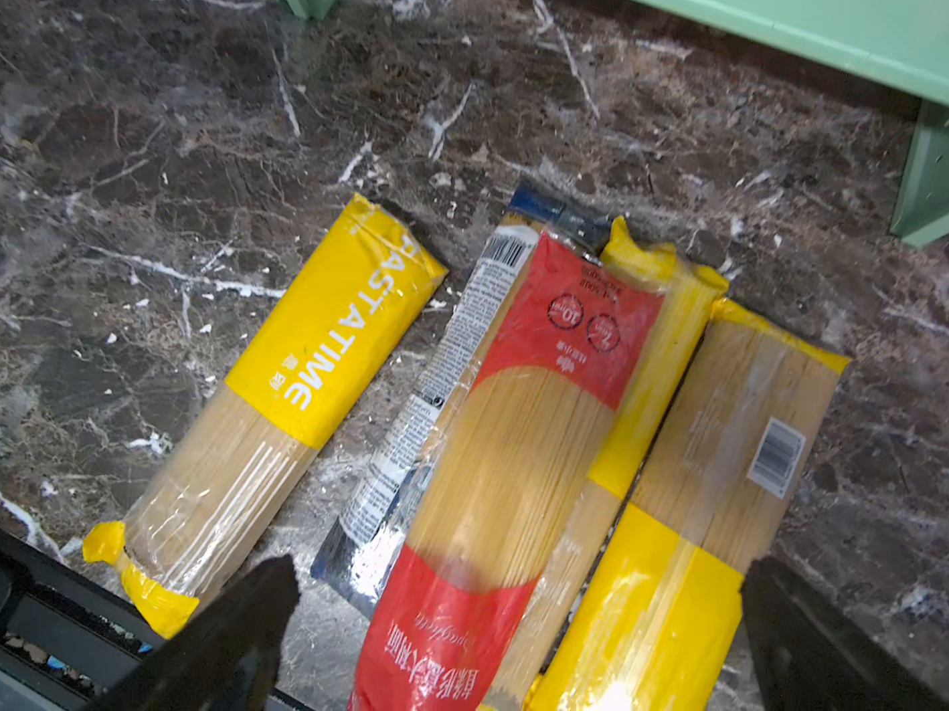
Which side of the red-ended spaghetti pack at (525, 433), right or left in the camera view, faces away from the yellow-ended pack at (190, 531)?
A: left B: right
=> B: right
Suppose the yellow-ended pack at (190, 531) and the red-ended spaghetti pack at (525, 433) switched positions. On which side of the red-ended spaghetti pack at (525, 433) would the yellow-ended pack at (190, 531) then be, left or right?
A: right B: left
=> A: right
